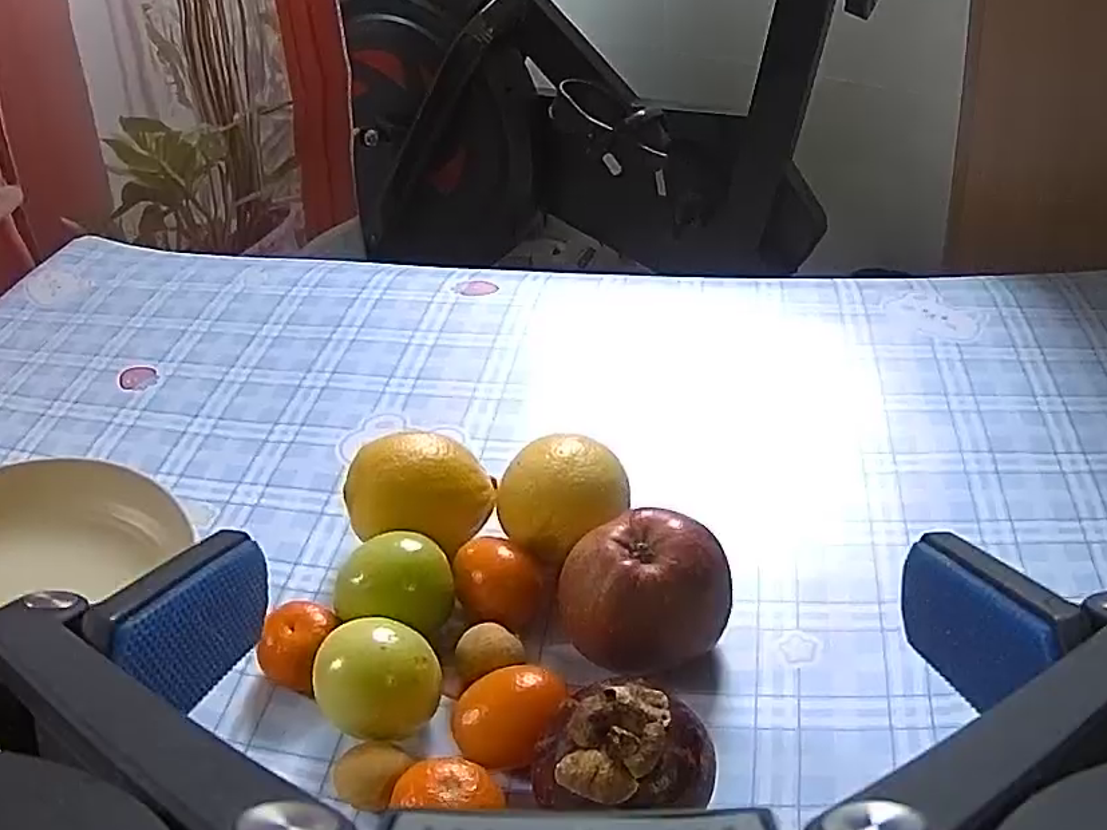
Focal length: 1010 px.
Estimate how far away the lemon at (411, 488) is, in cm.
43.7
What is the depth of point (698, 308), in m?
0.623
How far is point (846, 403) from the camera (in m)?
0.527
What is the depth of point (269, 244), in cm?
132.8
